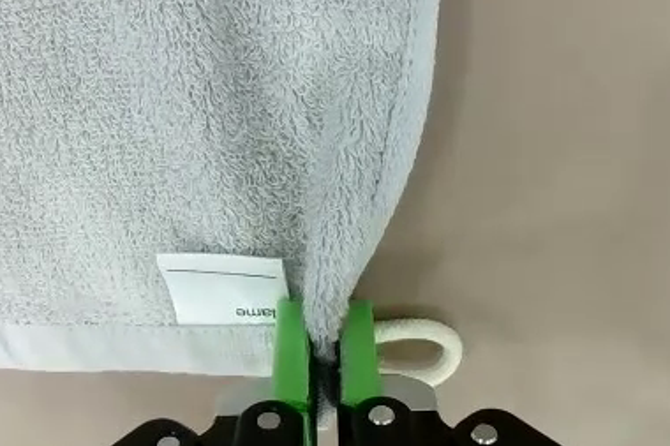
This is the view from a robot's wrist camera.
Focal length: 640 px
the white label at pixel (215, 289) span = 31 mm.
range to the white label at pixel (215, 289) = 160 mm.
